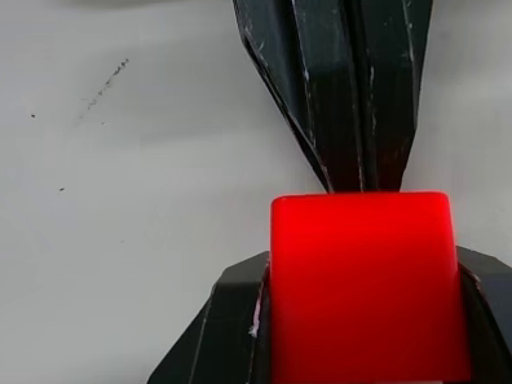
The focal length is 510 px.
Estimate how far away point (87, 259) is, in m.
0.103
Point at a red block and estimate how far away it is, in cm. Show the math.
Position in the image: (366, 310)
Edges: (270, 291), (460, 285)
Apparent size = sqrt((460 - 270)^2 + (291 - 285)^2) = 190 px
Real size ≈ 2.9 cm
Distance from the camera = focal length * real size / apparent size = 510 * 2.9 / 190 = 7.8 cm
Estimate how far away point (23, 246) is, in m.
0.104
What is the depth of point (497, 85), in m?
0.113
